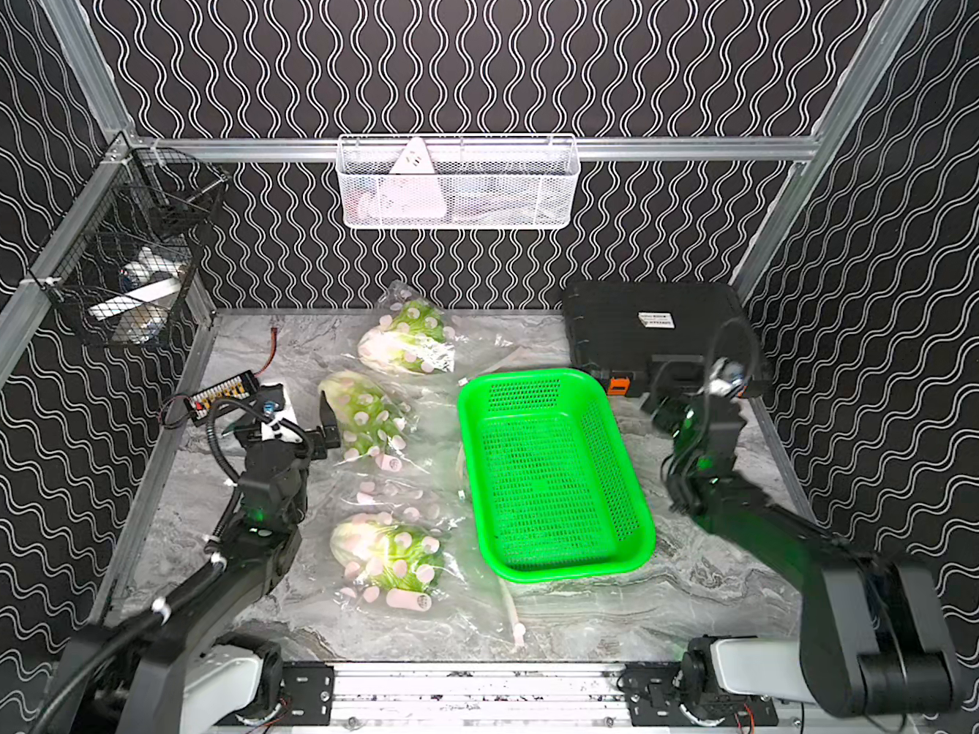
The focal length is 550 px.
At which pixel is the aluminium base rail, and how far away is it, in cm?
(579, 692), 76.8 cm
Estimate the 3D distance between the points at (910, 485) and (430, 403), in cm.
75.4
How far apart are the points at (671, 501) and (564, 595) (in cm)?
26.0
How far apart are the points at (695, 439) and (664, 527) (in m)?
0.279
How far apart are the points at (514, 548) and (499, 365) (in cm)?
35.4
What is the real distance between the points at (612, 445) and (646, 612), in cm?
26.0
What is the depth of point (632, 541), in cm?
81.3
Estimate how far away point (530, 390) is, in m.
1.022
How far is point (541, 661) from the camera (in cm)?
79.2
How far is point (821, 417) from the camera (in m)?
0.955
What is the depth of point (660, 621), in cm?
82.4
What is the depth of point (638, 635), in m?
0.815
